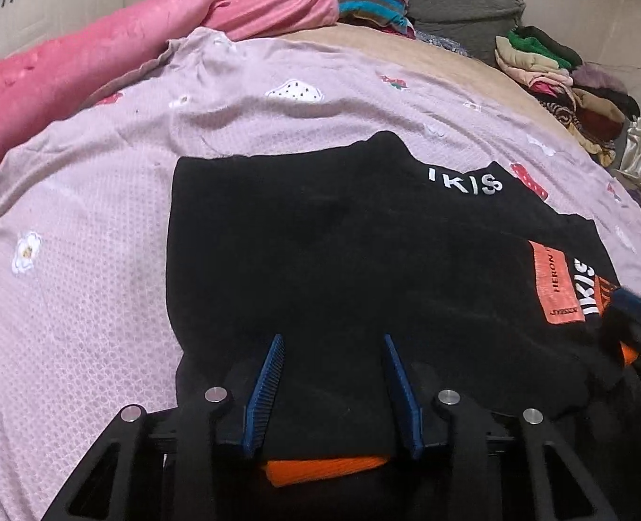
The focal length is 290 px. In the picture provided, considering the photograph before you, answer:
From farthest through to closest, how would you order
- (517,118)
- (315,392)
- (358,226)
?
(517,118)
(358,226)
(315,392)

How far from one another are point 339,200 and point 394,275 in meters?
0.06

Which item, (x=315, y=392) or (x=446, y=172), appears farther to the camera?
(x=446, y=172)

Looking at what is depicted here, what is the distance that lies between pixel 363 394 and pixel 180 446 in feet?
0.23

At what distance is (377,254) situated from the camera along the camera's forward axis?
0.15m

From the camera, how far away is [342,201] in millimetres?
170

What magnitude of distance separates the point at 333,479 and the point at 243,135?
8.98 inches

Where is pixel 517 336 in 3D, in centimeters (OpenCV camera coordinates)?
(10.7, 4.1, 12.8)

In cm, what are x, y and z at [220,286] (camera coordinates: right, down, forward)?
(-4.5, 1.2, 12.6)

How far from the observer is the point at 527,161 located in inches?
12.84

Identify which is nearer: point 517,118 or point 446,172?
point 446,172

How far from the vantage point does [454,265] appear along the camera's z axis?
15.5cm

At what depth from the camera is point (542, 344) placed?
0.13 m

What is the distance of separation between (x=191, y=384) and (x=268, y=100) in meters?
0.23

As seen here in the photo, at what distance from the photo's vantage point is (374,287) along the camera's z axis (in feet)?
0.45

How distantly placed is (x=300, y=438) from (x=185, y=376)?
5.2cm

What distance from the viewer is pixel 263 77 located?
0.29 m

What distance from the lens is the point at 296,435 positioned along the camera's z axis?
0.09m

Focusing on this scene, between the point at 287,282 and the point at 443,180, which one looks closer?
the point at 287,282

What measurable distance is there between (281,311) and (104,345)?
9.4 cm

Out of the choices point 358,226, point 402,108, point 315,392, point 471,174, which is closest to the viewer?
point 315,392

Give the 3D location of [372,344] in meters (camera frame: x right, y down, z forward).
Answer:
(0.022, 0.035, 0.118)

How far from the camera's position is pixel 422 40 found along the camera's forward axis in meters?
1.20
